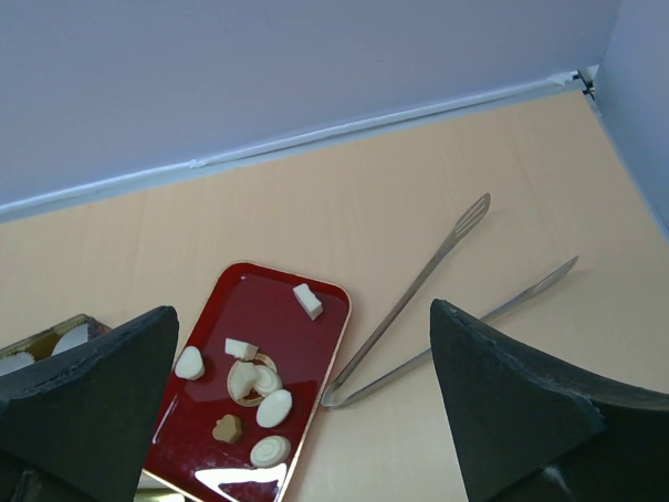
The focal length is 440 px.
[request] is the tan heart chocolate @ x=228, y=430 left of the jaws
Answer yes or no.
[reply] Yes
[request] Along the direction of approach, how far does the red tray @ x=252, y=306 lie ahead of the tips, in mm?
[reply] Roughly 196 millimeters
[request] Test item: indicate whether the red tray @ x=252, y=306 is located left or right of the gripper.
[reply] Left
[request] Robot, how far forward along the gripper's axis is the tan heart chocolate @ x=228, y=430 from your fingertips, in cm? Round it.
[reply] Roughly 6 centimeters
